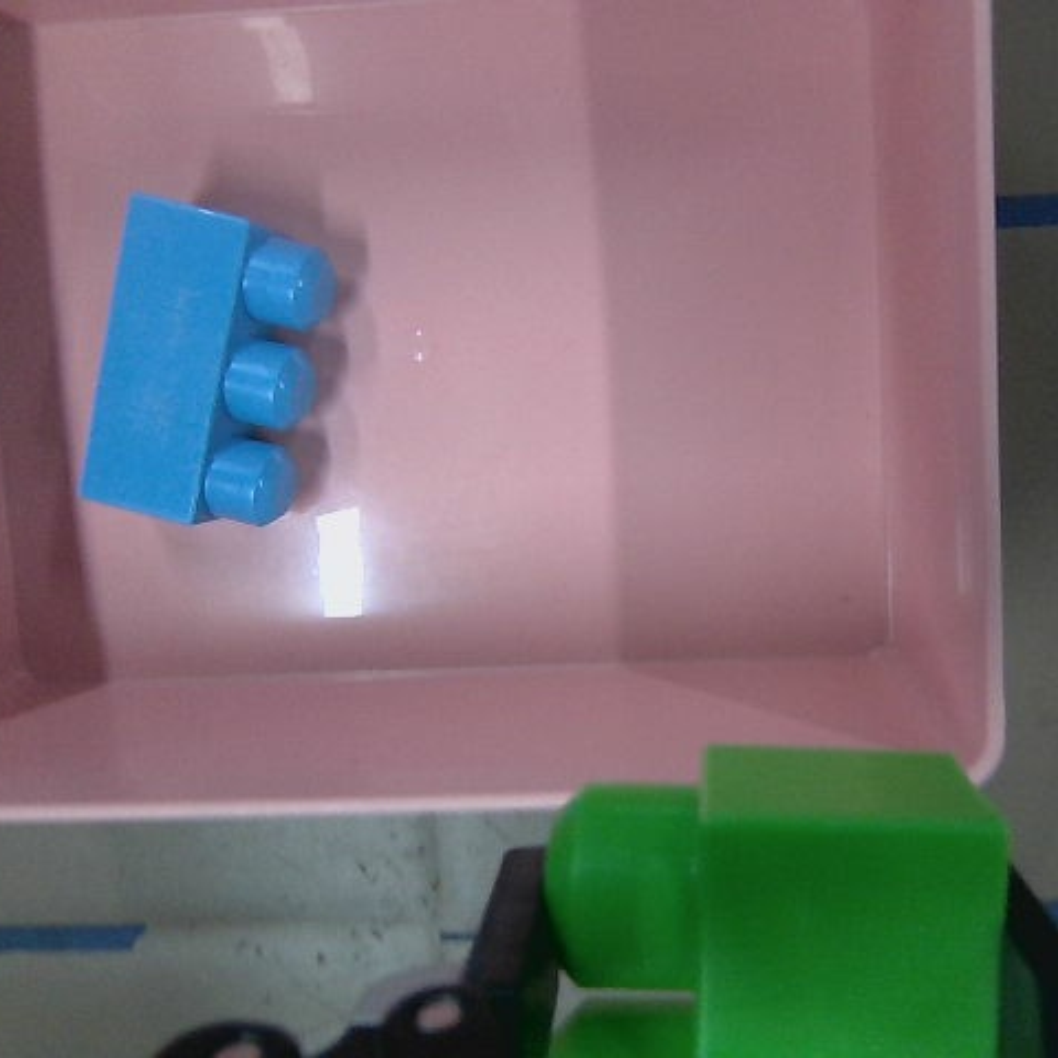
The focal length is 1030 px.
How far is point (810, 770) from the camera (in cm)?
14.4
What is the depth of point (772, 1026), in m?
0.128
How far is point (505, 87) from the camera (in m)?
0.333
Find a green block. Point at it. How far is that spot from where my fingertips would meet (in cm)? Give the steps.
Where the fingertips would meet: at (752, 898), depth ≈ 16.0 cm
Green block: at (827, 898), depth ≈ 12.7 cm
Forward = object depth - fingertip depth = 12.7 - 16.0 = -3.3 cm
Right of the fingertips ≈ 0.7 cm
Down from the fingertips ≈ -1.2 cm
Distance = √(forward² + right² + down²) = √((-3.3)² + 0.7² + (-1.2)²) = 3.6 cm
